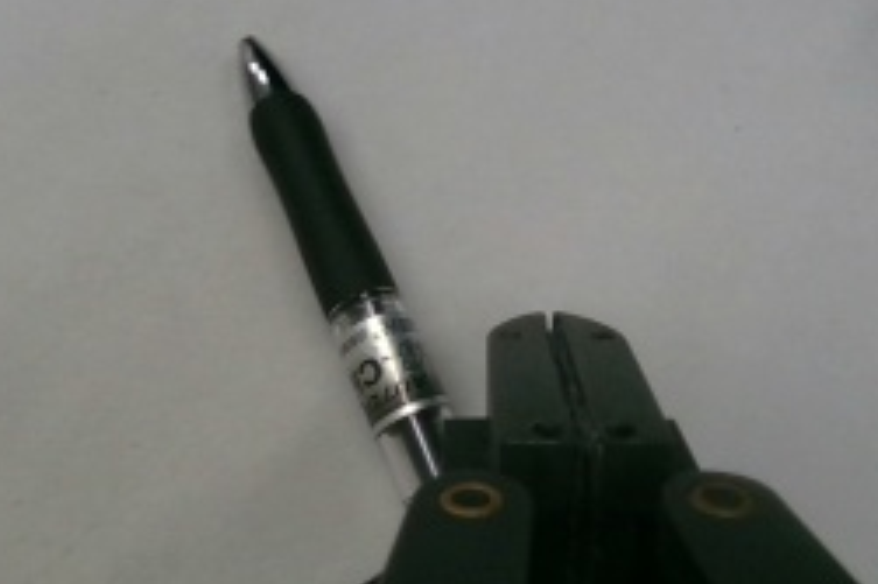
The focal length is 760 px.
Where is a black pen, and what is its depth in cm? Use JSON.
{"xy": [404, 400], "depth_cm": 10.3}
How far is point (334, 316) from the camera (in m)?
0.114
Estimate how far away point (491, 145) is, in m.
0.132
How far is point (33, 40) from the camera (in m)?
0.136
